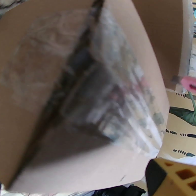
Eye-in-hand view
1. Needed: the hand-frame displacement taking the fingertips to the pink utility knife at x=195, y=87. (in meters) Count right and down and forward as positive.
+0.162, -0.006, +0.084
